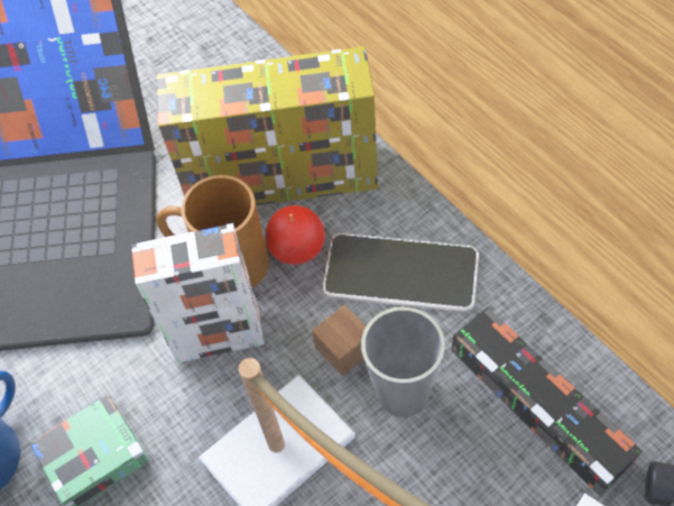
> Estimate the distance that separates pixel [97, 442] and the box @ [275, 125].
13.7 inches
> Range to the box @ [275, 125]?
36.5 inches
> Taking depth into account, what's the distance between pixel [656, 447] and pixel [611, 394]?
2.5 inches
